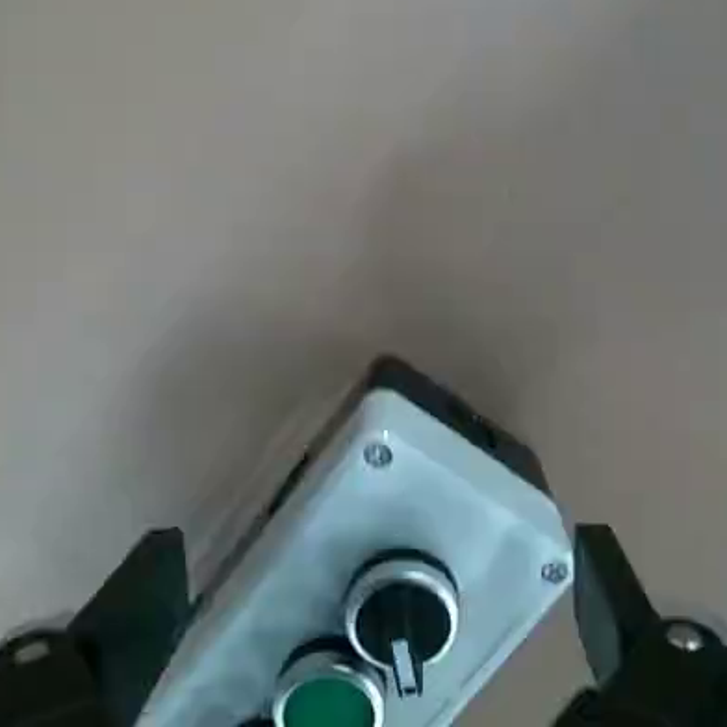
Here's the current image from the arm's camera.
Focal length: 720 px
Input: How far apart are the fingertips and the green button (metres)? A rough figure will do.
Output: 0.06 meters
